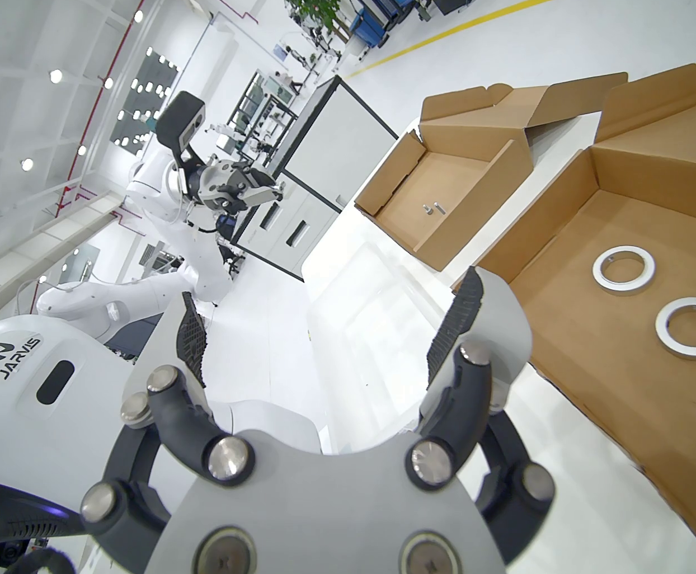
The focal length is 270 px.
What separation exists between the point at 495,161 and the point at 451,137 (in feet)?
0.627

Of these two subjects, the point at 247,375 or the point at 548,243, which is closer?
the point at 548,243

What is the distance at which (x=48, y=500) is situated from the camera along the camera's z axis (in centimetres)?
26.6

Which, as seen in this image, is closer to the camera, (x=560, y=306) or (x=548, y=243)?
(x=560, y=306)

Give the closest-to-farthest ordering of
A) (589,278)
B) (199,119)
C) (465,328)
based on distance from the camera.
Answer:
(465,328)
(589,278)
(199,119)

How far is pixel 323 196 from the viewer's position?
3.669ft

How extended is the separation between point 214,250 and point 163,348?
0.527 m

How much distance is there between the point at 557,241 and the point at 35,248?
6.224 m

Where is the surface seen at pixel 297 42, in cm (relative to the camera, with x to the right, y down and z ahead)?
(-89.8, -431.7, 437.2)

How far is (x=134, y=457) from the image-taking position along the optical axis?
0.207 feet

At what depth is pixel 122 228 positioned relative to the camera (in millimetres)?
4858

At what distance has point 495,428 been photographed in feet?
0.255

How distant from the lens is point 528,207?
303 mm

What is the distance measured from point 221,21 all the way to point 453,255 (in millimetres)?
6153

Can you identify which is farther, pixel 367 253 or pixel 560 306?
pixel 367 253

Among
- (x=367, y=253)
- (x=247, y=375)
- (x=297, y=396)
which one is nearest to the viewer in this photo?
(x=367, y=253)

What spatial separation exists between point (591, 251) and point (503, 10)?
9.568 ft

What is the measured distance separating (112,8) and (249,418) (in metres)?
5.978

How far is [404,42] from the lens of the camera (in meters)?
3.542

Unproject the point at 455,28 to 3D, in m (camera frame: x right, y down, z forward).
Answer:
(1.084, -2.603, 2.506)

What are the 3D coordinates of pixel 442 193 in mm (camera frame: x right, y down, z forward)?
(184, -186, 534)

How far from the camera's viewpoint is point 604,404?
0.233m

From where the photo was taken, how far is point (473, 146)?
0.484 metres
